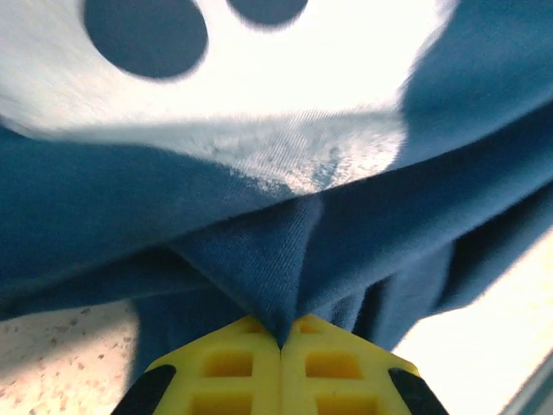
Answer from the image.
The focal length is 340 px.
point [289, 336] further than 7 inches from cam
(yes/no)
no
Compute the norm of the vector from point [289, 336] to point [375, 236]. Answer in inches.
2 inches
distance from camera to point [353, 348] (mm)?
70 millimeters
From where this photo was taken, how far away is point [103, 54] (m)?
0.09 meters
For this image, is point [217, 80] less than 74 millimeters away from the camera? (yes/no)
no
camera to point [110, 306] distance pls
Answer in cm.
13 centimeters
